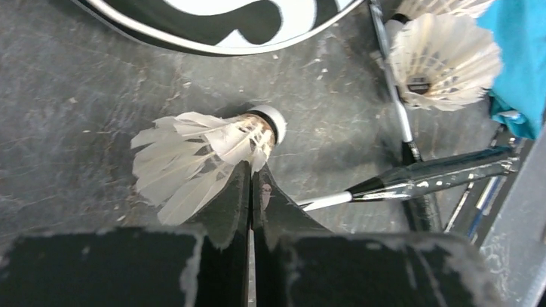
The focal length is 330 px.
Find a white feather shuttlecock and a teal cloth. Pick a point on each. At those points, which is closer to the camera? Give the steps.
White feather shuttlecock: pixel (445, 62), depth ≈ 21.9 cm
Teal cloth: pixel (527, 16), depth ≈ 32.0 cm
Depths: 21.9 < 32.0
Closer: white feather shuttlecock
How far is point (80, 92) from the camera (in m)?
0.149
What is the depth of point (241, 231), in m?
0.075
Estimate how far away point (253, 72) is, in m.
0.195
